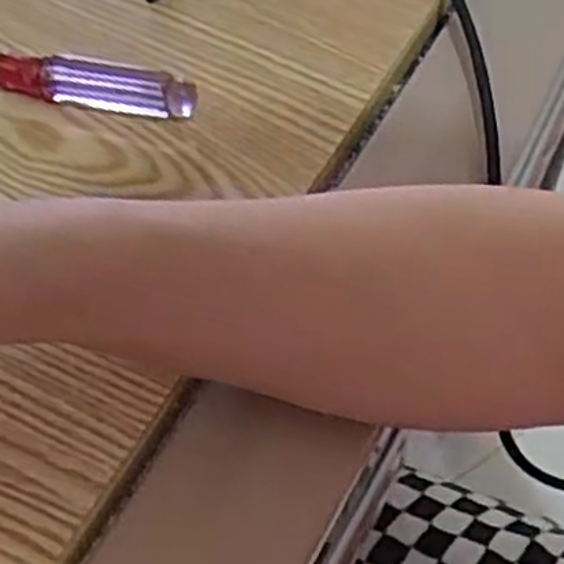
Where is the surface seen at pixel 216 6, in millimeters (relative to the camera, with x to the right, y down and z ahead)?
(-28, -121, 431)

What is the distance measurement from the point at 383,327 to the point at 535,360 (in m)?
0.050

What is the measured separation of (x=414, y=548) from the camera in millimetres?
498

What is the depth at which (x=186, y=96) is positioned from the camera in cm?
38.6

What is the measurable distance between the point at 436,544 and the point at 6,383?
255 millimetres

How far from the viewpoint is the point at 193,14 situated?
1.401ft

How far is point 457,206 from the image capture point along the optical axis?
0.316m

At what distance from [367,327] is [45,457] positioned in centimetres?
11.4

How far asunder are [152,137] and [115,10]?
7.5 cm

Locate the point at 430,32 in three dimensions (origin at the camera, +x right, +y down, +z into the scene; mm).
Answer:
(66, -112, 430)

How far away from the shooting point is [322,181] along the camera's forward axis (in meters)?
0.388

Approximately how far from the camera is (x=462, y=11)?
410 mm

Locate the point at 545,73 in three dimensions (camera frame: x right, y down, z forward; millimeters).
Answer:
(177, -141, 640)

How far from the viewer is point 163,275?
283 millimetres

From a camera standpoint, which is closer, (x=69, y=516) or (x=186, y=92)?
(x=69, y=516)

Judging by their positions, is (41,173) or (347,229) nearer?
(347,229)

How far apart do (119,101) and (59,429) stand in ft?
0.444

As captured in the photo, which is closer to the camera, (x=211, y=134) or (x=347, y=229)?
(x=347, y=229)

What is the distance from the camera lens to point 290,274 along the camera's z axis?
288mm

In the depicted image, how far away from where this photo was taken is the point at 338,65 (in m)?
0.411

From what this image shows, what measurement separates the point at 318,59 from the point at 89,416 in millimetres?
179
